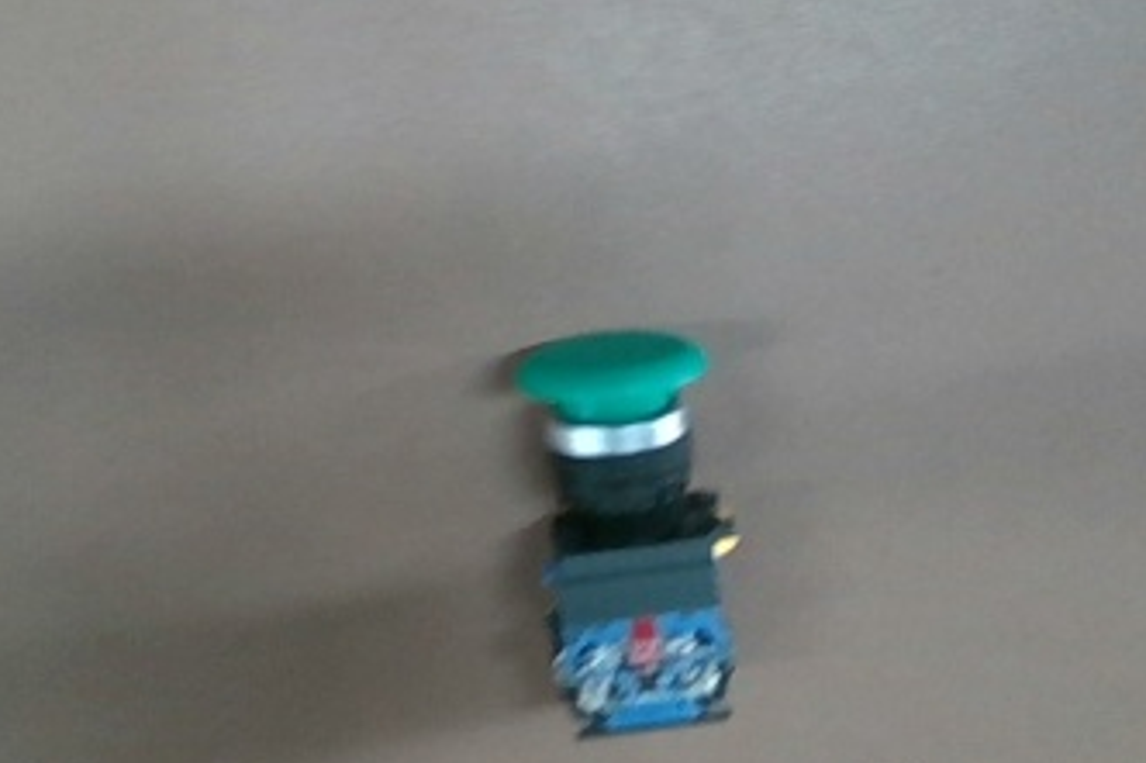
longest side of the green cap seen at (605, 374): 4 cm
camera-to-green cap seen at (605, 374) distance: 27 cm
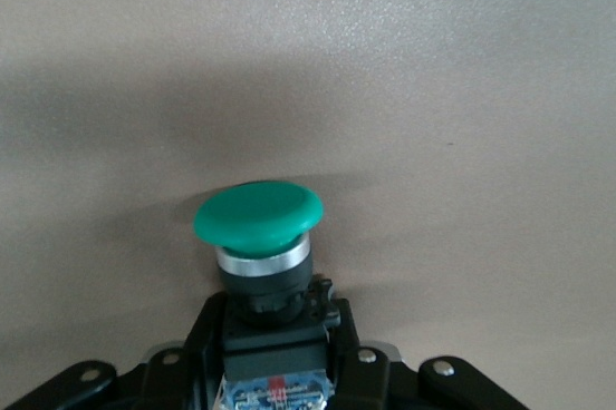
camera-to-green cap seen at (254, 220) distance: 13 cm
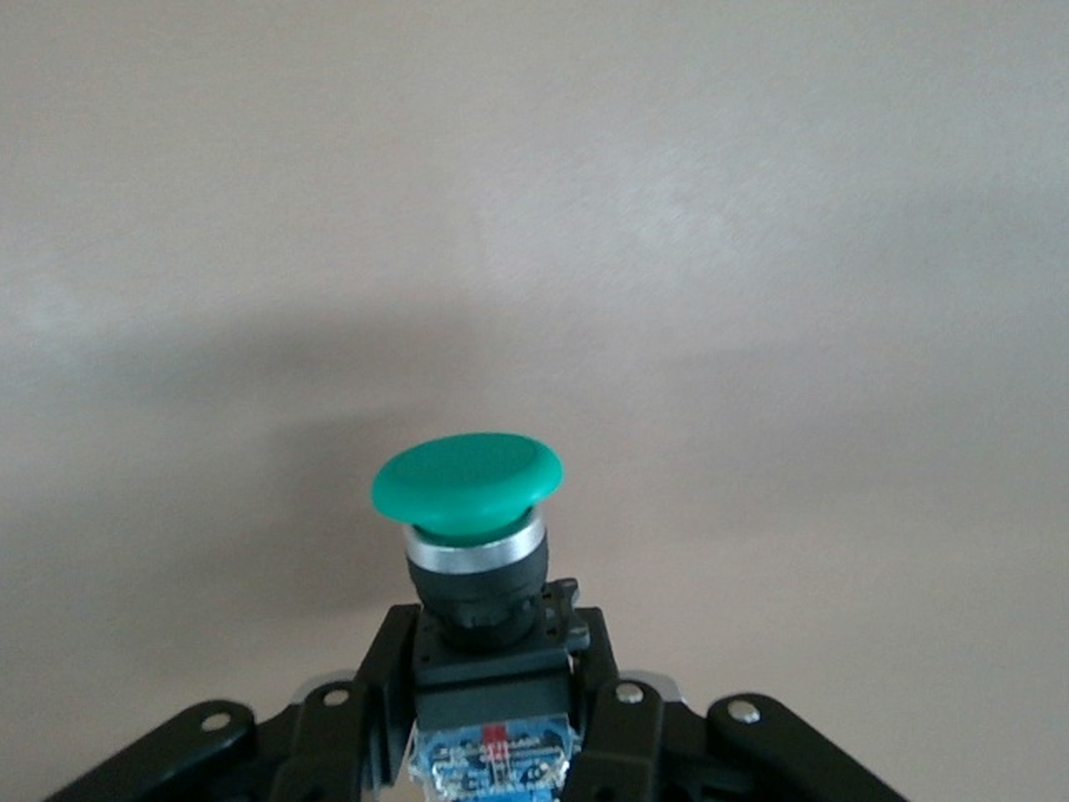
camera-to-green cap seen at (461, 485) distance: 13 cm
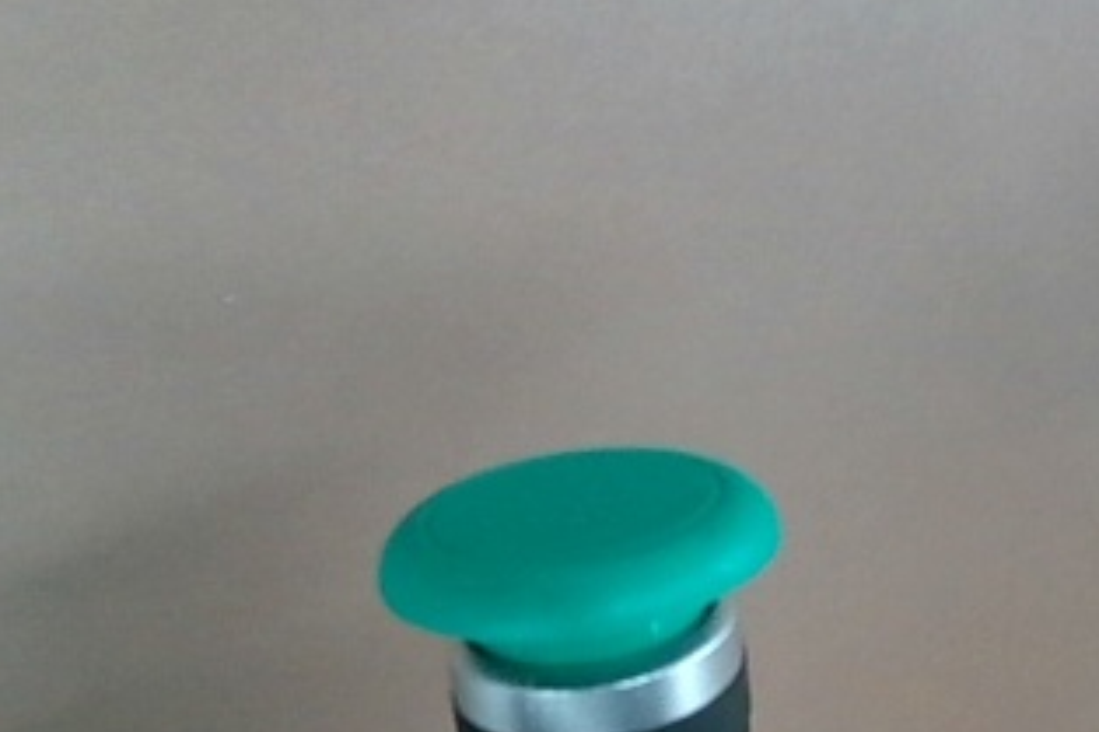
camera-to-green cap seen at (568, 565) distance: 13 cm
